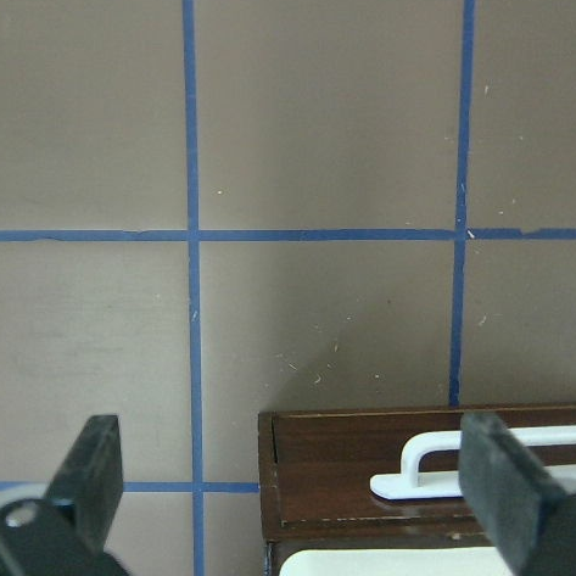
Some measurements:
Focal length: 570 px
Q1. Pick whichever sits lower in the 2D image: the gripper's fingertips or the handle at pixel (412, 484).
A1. the handle at pixel (412, 484)

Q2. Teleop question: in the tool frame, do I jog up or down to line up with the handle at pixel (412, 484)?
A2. down

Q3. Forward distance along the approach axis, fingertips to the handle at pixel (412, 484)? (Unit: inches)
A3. 7.1 inches

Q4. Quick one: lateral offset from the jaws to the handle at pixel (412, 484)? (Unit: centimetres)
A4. 8.7 centimetres to the right

